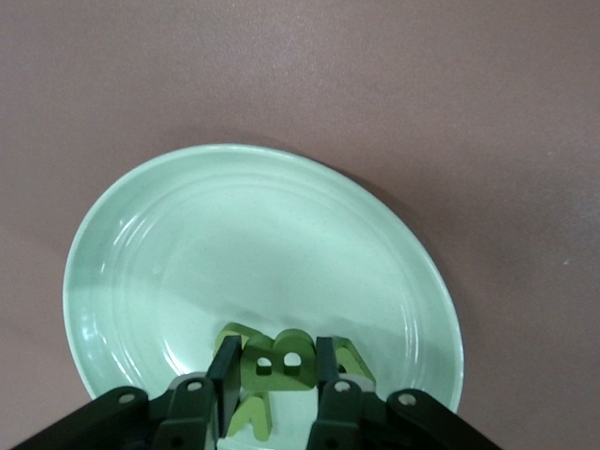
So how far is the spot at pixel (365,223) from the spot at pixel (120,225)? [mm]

122 mm

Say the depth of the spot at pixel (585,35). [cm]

13.8 cm

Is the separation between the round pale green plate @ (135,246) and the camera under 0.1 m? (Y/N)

N

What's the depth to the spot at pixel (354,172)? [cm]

17.0 cm

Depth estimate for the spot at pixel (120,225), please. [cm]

18.8 cm

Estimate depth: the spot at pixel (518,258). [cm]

16.3 cm

